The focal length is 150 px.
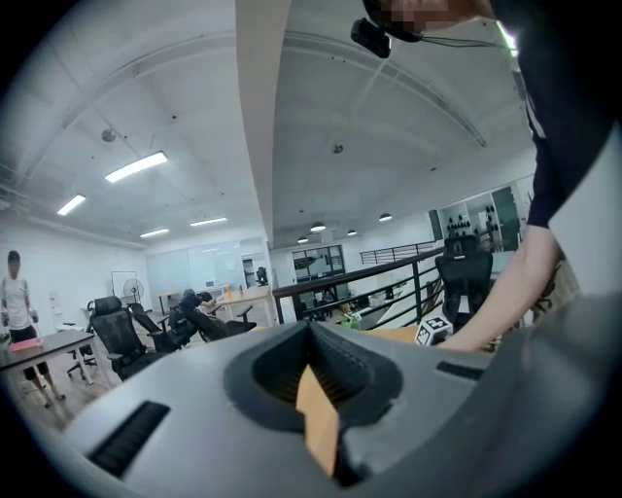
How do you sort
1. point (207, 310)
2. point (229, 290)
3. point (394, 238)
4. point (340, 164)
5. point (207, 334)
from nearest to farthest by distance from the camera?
point (207, 334) < point (207, 310) < point (229, 290) < point (340, 164) < point (394, 238)

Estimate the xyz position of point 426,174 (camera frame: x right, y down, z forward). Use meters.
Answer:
(4.275, -2.764, 4.255)

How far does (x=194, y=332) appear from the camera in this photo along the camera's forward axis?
1499 mm

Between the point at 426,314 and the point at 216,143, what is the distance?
447.7 centimetres

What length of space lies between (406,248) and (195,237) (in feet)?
28.11

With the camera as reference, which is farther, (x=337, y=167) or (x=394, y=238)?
(x=394, y=238)

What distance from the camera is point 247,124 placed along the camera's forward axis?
77.1 centimetres

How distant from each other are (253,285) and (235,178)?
3.94m

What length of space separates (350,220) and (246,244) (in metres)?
5.33

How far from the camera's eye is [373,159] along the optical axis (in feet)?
11.24

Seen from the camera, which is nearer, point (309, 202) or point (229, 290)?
point (229, 290)

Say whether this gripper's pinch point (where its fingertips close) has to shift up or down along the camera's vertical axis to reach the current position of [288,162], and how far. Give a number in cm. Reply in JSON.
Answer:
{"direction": "up", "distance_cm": 211.1}

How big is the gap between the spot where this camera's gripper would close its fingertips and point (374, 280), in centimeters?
884.5

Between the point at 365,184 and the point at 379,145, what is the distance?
1.93 metres

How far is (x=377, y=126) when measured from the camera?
2.34 metres

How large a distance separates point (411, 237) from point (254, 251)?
260.25 inches

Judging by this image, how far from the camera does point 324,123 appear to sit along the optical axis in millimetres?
2191

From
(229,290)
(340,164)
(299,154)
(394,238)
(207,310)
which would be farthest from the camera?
(394,238)

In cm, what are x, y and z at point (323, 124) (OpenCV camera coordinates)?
(23.2, -230.6, 221.3)

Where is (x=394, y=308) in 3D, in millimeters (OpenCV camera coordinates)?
(1776, 1272, 2752)

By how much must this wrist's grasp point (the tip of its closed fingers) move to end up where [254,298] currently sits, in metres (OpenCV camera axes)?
(-0.875, 0.701, 2.004)

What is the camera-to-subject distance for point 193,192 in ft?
11.17

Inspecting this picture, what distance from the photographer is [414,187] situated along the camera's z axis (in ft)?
16.78

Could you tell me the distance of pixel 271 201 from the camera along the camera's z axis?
2.21m

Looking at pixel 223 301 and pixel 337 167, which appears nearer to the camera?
pixel 223 301

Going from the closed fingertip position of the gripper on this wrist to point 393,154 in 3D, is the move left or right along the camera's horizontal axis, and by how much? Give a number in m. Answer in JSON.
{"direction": "right", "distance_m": 2.220}

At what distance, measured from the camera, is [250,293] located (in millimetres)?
2515
